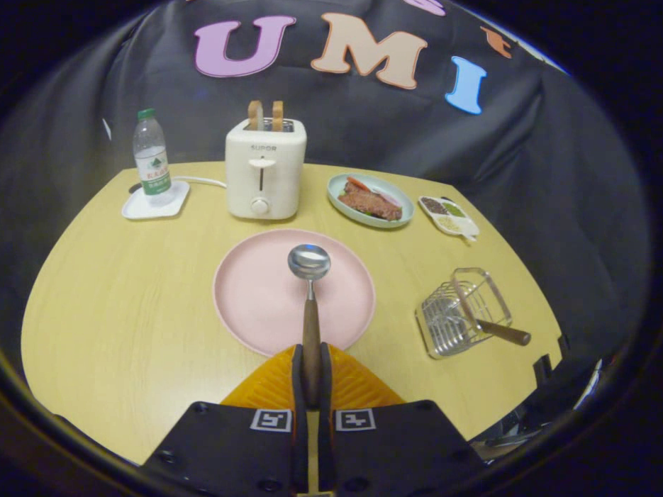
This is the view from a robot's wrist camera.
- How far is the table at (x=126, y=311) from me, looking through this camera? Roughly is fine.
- 20 cm.
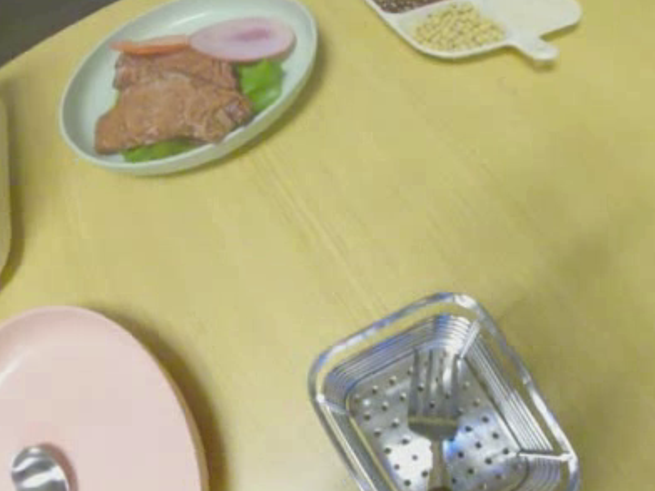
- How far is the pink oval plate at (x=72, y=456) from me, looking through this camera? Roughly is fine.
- 30 cm.
